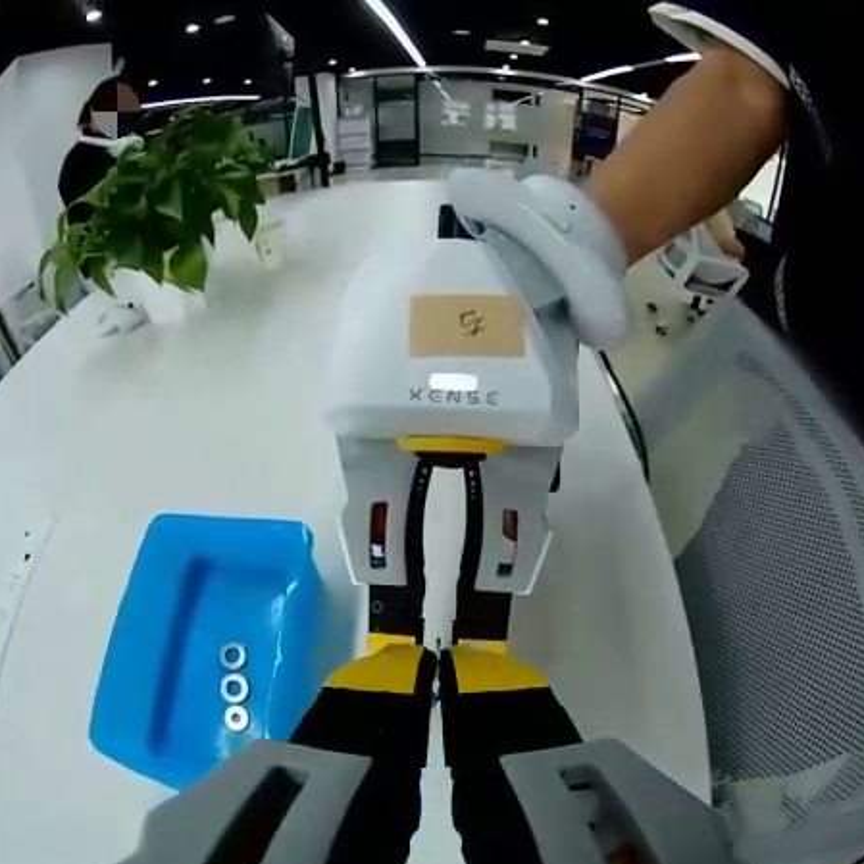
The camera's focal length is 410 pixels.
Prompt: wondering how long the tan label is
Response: 1.0 inches

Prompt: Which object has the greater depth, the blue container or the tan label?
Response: The blue container

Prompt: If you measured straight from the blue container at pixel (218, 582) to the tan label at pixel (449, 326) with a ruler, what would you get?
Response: 10.0 inches

